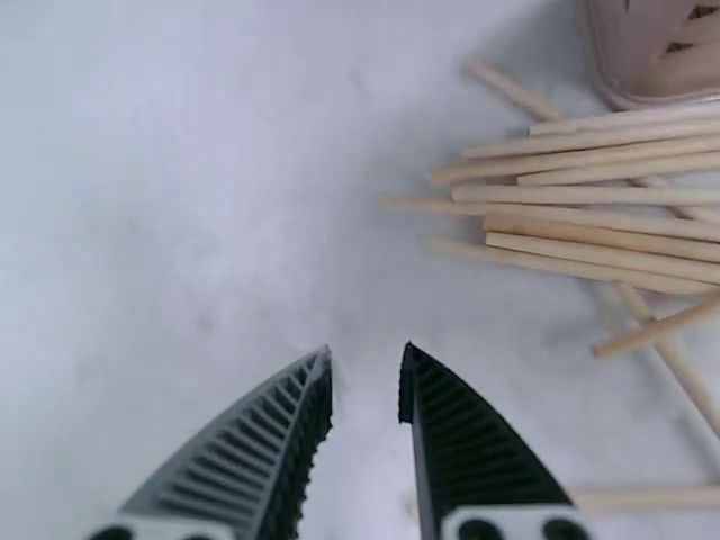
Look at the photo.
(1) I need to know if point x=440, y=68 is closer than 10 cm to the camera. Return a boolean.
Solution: false
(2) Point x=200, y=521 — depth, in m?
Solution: 0.077
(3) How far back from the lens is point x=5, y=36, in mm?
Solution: 239
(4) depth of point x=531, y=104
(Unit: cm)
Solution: 18.0
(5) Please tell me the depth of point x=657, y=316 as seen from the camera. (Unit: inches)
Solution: 6.3
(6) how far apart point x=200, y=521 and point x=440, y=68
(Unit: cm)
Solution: 17.0
